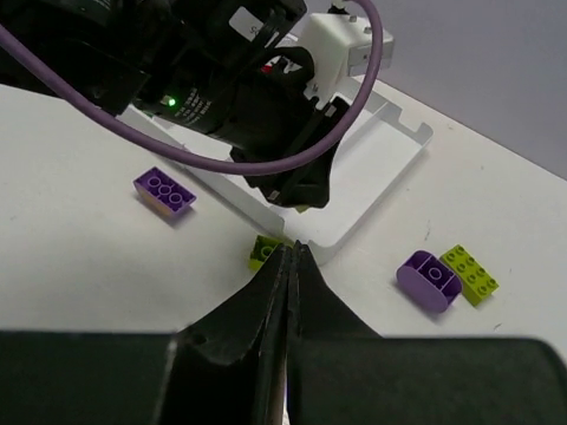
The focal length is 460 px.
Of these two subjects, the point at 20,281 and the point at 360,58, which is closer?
the point at 360,58

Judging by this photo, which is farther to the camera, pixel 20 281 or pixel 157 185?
pixel 157 185

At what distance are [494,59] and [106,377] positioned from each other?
0.669 metres

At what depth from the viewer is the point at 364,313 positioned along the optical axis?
0.475 meters

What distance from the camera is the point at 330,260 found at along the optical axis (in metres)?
0.508

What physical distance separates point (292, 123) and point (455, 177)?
0.349 metres

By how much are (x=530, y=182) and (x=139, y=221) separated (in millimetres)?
519

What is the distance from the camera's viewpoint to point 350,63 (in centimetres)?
32.0

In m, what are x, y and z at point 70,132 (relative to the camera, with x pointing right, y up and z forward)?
(-0.254, 0.096, 0.565)

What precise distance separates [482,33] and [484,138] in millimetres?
157

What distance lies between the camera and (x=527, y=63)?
1.880ft

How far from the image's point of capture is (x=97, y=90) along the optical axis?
264 millimetres

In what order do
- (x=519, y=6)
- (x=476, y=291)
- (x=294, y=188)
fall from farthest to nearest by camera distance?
(x=519, y=6) > (x=476, y=291) > (x=294, y=188)

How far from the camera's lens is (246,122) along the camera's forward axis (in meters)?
0.326

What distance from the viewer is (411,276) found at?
0.473 m

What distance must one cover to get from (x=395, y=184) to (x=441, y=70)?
19.9 centimetres

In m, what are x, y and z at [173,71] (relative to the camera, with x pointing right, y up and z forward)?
(-0.065, 0.084, 0.278)

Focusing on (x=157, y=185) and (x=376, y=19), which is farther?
(x=157, y=185)

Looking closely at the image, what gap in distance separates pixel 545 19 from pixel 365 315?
1.358 feet

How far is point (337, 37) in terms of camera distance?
1.025 feet

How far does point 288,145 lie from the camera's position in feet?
1.154

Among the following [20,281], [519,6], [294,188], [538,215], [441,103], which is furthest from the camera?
[441,103]

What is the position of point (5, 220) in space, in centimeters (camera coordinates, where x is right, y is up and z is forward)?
(-28.2, -0.8, 48.5)
